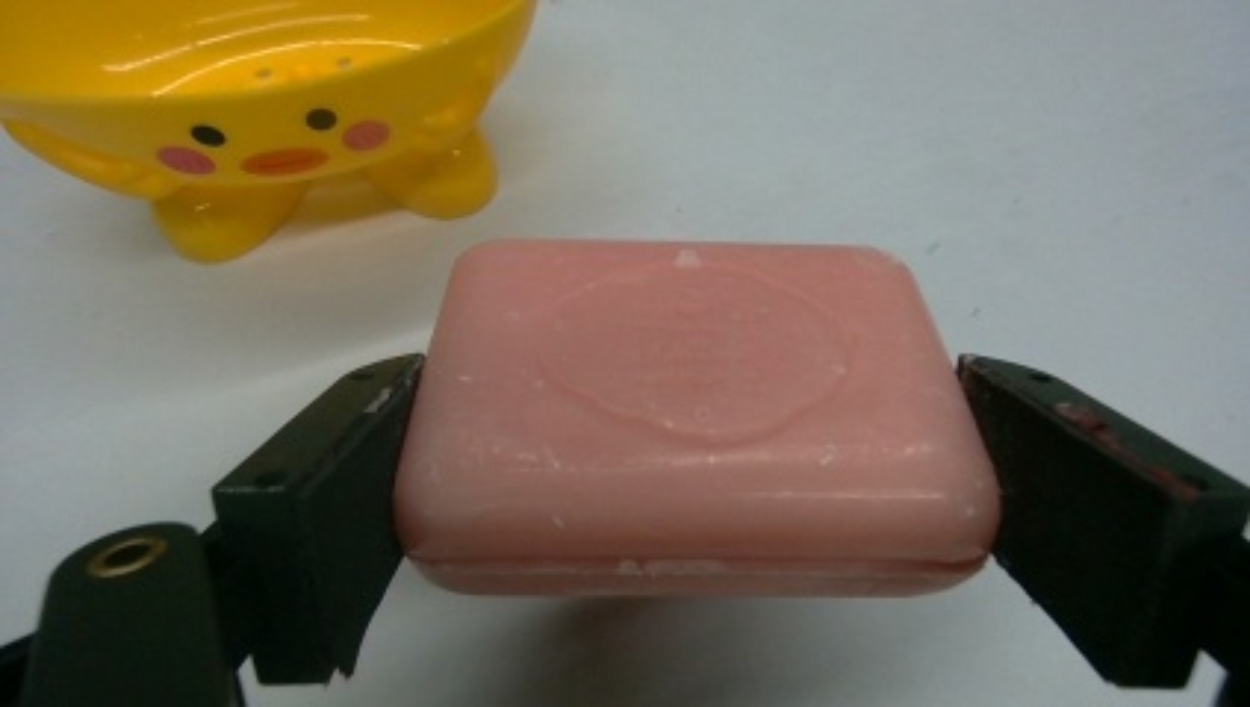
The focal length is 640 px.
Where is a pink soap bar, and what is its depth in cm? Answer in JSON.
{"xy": [691, 434], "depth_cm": 7.5}
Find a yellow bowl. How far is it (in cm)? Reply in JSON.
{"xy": [204, 104], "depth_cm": 11.8}
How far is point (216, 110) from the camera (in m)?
0.119
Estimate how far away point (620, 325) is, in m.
0.085
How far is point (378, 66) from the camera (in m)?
0.123
